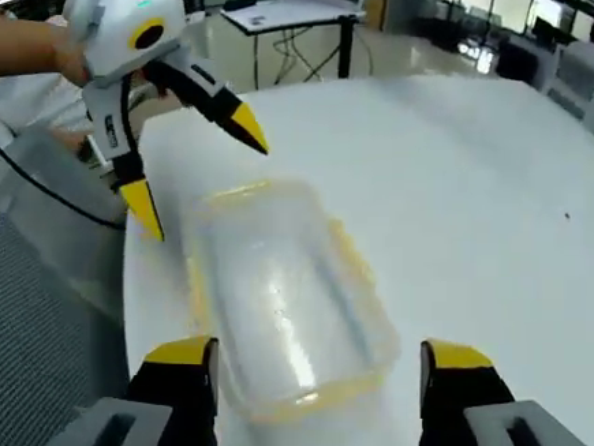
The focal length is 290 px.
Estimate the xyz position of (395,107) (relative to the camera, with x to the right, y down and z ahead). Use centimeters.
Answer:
(18.1, -21.6, 48.7)

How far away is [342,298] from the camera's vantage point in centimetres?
24.9

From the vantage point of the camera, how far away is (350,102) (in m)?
0.494

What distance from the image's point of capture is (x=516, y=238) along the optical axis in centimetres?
28.1

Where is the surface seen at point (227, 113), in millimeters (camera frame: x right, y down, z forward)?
(-58, -90, 223)

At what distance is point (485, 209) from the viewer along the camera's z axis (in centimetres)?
31.3

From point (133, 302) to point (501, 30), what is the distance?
5.270 meters

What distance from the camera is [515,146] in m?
0.417

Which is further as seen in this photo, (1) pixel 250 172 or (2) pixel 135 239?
(1) pixel 250 172

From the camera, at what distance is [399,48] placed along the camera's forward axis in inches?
127.08

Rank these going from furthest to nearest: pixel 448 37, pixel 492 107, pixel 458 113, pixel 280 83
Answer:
pixel 448 37 → pixel 280 83 → pixel 492 107 → pixel 458 113

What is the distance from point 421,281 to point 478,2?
5.260m

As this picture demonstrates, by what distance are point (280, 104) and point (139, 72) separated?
1.069 ft

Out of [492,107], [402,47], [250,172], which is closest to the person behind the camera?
[250,172]

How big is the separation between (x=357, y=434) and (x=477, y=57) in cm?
486.6

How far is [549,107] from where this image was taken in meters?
0.601

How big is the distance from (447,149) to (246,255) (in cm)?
33.9

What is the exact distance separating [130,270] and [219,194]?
0.139 meters

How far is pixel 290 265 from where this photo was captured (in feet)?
0.897

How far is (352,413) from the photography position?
18.2cm

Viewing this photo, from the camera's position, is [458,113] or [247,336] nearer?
[247,336]

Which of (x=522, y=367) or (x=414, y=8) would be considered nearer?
(x=522, y=367)

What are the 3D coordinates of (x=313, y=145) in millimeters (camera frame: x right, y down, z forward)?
(23, -110, 401)
